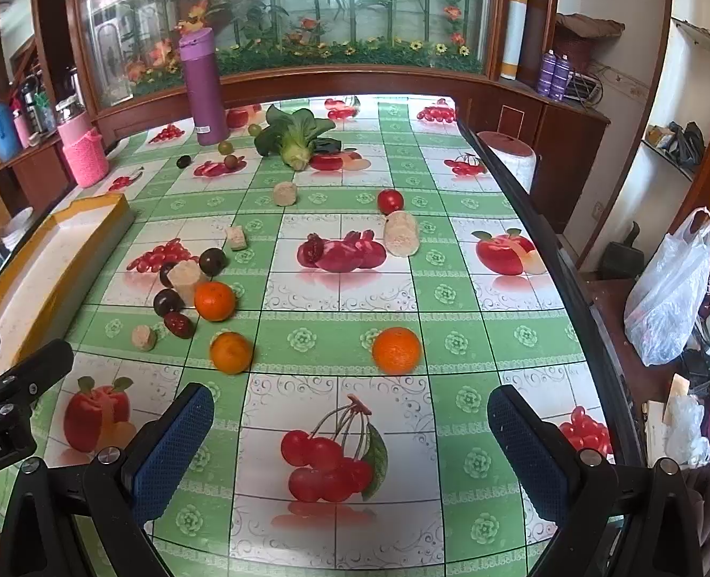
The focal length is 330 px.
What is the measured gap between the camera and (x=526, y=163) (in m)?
1.042

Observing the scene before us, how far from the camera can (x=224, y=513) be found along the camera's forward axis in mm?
163

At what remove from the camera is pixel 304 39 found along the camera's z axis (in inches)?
40.19

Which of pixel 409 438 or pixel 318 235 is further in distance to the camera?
pixel 318 235

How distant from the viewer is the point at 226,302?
256mm

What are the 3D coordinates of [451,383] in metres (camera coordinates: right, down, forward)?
(0.072, 0.071, 0.231)

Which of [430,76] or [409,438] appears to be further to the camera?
[430,76]

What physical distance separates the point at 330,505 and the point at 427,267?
22.6cm

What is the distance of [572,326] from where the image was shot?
26.2 centimetres

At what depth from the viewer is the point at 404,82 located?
110.2 cm

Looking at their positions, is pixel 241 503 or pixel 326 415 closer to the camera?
pixel 241 503

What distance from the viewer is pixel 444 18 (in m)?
0.983

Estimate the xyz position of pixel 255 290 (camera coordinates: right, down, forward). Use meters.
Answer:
(-0.091, 0.002, 0.289)

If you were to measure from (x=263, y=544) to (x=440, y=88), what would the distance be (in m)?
1.426

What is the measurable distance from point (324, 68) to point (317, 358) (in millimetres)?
1217

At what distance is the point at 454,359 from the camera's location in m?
0.245

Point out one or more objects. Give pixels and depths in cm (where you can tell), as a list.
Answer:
- white plastic bag [671,293]
- leafy green vegetable [295,138]: 42.9 cm

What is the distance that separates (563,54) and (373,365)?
149.1cm
